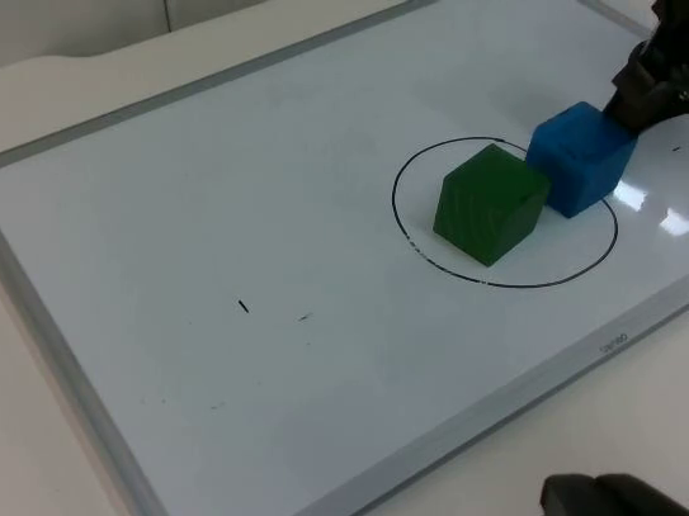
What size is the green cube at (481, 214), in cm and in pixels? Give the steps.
True size: about 6.8 cm
Opposite edges: (459, 248), (519, 159)
Size in pixels = sqrt((519 - 459)^2 + (248 - 159)^2) = 107 px
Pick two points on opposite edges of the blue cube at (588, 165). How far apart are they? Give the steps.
True size: about 6.5 cm
Opposite edges: (558, 115), (606, 195)
Size in pixels = sqrt((606 - 558)^2 + (195 - 115)^2) = 93 px
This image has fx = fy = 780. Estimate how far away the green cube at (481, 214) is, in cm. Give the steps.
Depth = focal length * true size / size in pixels = 780 * 6.8 / 107 = 49.6 cm
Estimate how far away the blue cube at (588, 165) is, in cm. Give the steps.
Depth = focal length * true size / size in pixels = 780 * 6.5 / 93 = 54.5 cm
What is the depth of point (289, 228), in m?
0.542
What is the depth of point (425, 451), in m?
0.428
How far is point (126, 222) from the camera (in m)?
0.551
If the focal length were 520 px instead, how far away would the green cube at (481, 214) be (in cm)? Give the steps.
Depth = focal length * true size / size in pixels = 520 * 6.8 / 107 = 33.0 cm
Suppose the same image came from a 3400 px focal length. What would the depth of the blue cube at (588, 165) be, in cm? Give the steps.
Depth = focal length * true size / size in pixels = 3400 * 6.5 / 93 = 237.6 cm
